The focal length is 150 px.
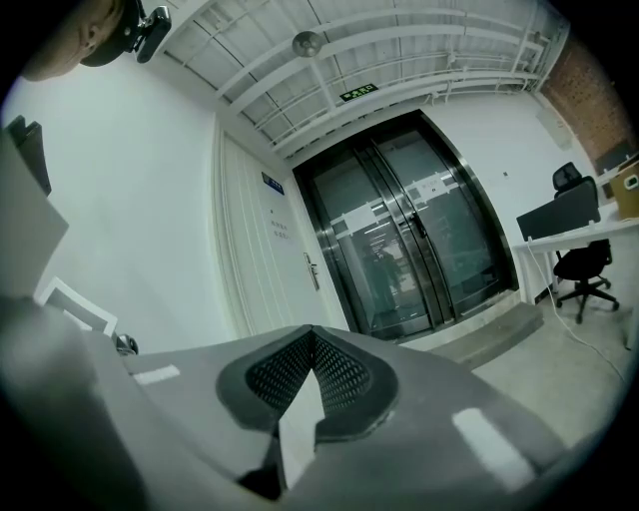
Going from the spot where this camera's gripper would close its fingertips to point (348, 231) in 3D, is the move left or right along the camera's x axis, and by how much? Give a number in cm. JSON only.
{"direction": "right", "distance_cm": 35.8}

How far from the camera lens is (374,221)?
1.55m

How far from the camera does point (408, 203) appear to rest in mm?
1391

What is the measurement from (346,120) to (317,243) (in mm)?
1455

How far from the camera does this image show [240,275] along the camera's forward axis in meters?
0.59

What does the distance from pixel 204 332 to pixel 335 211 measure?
1648 mm

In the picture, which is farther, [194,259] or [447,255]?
[447,255]

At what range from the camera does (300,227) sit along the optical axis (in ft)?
4.59

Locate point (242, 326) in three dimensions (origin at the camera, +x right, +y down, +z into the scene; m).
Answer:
(-0.262, 0.262, 0.457)

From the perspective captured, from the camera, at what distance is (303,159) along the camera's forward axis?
71.54 inches

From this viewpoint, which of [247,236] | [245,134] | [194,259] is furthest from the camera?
[245,134]

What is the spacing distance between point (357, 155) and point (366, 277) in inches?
58.02

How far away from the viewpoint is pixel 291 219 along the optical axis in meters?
1.30

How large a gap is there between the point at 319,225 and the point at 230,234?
120.5 centimetres

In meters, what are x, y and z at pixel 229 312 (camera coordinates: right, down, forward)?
(-0.285, 0.199, 0.424)

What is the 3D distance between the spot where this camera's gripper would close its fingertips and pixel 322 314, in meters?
1.13

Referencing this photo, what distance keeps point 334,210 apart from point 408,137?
1.33 meters

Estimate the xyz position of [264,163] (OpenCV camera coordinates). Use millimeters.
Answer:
(-485, -802, 1205)

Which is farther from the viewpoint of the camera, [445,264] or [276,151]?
[276,151]

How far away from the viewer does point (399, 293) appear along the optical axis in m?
1.41

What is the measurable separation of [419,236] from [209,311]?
5.631ft

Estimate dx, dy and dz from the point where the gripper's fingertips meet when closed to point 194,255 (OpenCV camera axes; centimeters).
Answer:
(-39.6, -4.1, 30.3)

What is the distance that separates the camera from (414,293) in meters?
1.35

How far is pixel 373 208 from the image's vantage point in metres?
1.56

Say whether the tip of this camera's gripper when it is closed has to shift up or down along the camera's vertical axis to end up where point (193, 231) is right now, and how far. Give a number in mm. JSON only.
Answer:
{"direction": "up", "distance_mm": 124}

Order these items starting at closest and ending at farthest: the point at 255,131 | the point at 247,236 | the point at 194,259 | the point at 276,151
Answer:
the point at 194,259 → the point at 247,236 → the point at 255,131 → the point at 276,151

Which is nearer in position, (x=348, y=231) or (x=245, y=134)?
(x=245, y=134)
